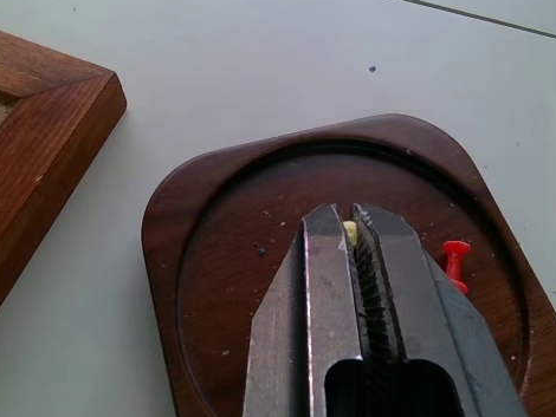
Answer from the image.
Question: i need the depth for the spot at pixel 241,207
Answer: 0.129 m

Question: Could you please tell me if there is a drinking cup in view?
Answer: No, there is no drinking cup in view.

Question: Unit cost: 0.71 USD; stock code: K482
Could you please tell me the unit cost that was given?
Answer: 0.71 USD

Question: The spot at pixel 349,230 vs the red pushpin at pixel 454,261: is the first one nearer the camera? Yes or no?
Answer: Yes

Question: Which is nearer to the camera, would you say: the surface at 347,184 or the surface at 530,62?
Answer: The surface at 347,184

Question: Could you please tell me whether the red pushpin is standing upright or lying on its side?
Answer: Lying on its side

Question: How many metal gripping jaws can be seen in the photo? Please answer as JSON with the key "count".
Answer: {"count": 2}

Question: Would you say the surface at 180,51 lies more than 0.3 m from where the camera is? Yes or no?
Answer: No

